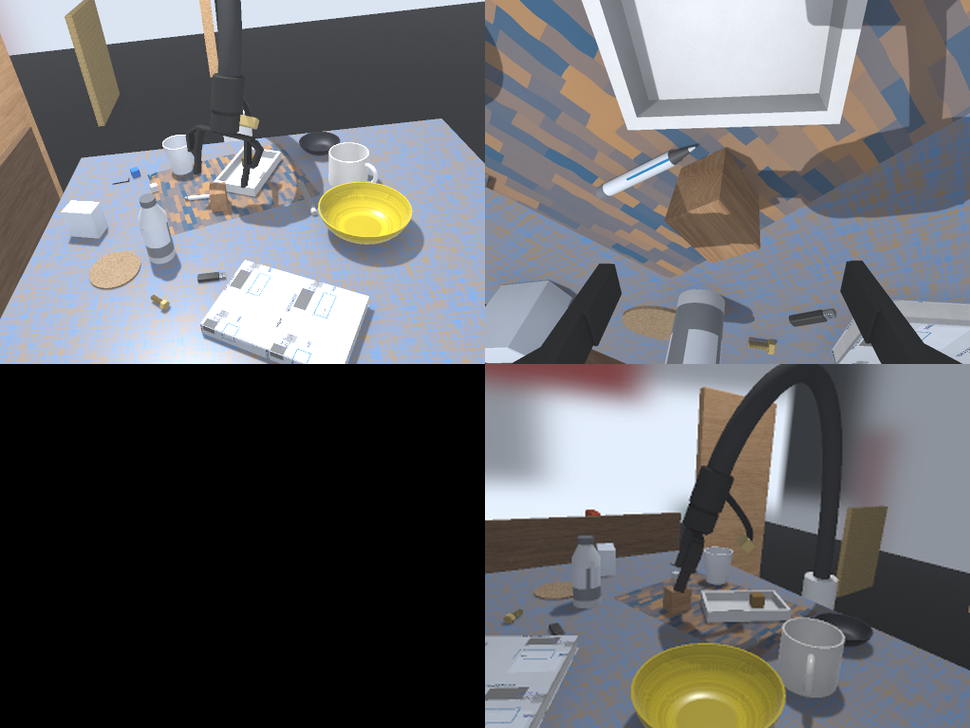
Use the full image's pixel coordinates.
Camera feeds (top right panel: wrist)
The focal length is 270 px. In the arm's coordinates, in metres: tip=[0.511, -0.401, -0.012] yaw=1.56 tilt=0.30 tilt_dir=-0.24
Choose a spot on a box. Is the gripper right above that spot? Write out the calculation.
Box: at (521, 319)
Going straight down, the gripper lands at: (733, 237)
Offset right in the image ~ -0.214 m
Offset up in the image ~ -0.158 m
Image right, in the arm's axes = (cos(yaw), sin(yaw)) = (cos(1.56), sin(1.56)) = (0.011, 1.000)
Image up, in the arm's axes = (-sin(yaw), cos(yaw)) = (-1.000, 0.011)
Move = offset right * image right + offset up * image up = -0.214 * (0.011, 1.000) + (-0.158) * (-1.000, 0.011) = (0.156, -0.216) m
New position = tip + move = (0.511, -0.401) + (0.156, -0.216) = (0.667, -0.617) m
Distance to move = sqrt(0.156**2 + (-0.216)**2) = 0.266 m
Lined up (within 0.02 m)? 0.266 >= 0.02, so no
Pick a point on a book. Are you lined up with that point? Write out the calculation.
Book: at (928, 323)
Going straight down, the gripper lands at: (733, 237)
Offset right in the image ~ 0.190 m
Offset up in the image ~ -0.156 m
Image right, in the arm's axes = (cos(yaw), sin(yaw)) = (cos(1.56), sin(1.56)) = (0.011, 1.000)
Image up, in the arm's axes = (-sin(yaw), cos(yaw)) = (-1.000, 0.011)
Move = offset right * image right + offset up * image up = 0.190 * (0.011, 1.000) + (-0.156) * (-1.000, 0.011) = (0.158, 0.188) m
New position = tip + move = (0.511, -0.401) + (0.158, 0.188) = (0.669, -0.213) m
Distance to move = sqrt(0.158**2 + 0.188**2) = 0.246 m
Lined up (within 0.02 m)? 0.246 >= 0.02, so no
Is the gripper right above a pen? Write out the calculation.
Pen: at (642, 172)
Going straight down, the gripper lands at: (733, 237)
Offset right in the image ~ -0.061 m
Offset up in the image ~ 0.012 m
Image right, in the arm's axes = (cos(yaw), sin(yaw)) = (cos(1.56), sin(1.56)) = (0.011, 1.000)
Image up, in the arm's axes = (-sin(yaw), cos(yaw)) = (-1.000, 0.011)
Move = offset right * image right + offset up * image up = -0.061 * (0.011, 1.000) + 0.012 * (-1.000, 0.011) = (-0.013, -0.061) m
New position = tip + move = (0.511, -0.401) + (-0.013, -0.061) = (0.498, -0.462) m
Distance to move = sqrt((-0.013)**2 + (-0.061)**2) = 0.062 m
Lined up (within 0.02 m)? 0.062 >= 0.02, so no
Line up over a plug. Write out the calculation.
Plug: at (811, 318)
Going straight down, the gripper lands at: (733, 237)
Offset right in the image ~ 0.088 m
Offset up in the image ~ -0.195 m
Image right, in the arm's axes = (cos(yaw), sin(yaw)) = (cos(1.56), sin(1.56)) = (0.011, 1.000)
Image up, in the arm's axes = (-sin(yaw), cos(yaw)) = (-1.000, 0.011)
Move = offset right * image right + offset up * image up = 0.088 * (0.011, 1.000) + (-0.195) * (-1.000, 0.011) = (0.196, 0.086) m
New position = tip + move = (0.511, -0.401) + (0.196, 0.086) = (0.707, -0.315) m
Distance to move = sqrt(0.196**2 + 0.086**2) = 0.214 m
Lined up before moving (within 0.02 m)? 0.214 >= 0.02, so no
